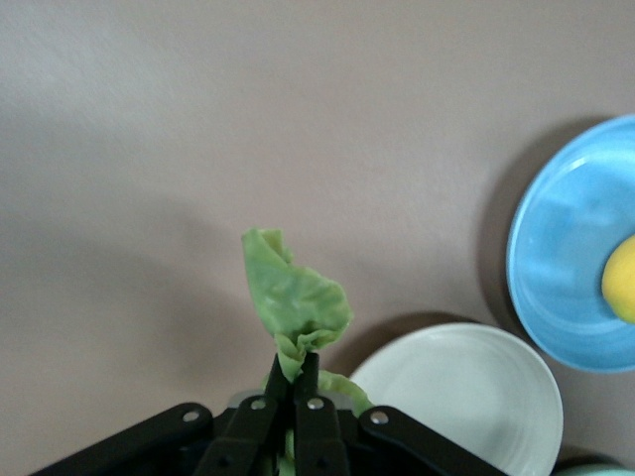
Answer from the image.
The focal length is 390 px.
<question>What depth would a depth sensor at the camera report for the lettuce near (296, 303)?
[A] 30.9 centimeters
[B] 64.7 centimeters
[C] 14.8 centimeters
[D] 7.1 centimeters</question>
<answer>[C] 14.8 centimeters</answer>
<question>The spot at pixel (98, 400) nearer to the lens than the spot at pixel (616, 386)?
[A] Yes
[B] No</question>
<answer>[A] Yes</answer>
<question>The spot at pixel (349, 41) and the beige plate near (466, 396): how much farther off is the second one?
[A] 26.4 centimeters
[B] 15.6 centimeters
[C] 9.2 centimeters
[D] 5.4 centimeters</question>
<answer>[D] 5.4 centimeters</answer>
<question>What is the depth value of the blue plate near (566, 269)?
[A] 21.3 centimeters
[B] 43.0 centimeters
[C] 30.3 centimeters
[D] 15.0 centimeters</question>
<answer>[C] 30.3 centimeters</answer>
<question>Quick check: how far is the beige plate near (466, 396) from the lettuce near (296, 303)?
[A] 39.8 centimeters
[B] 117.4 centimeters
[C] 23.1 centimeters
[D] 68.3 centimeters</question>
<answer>[C] 23.1 centimeters</answer>
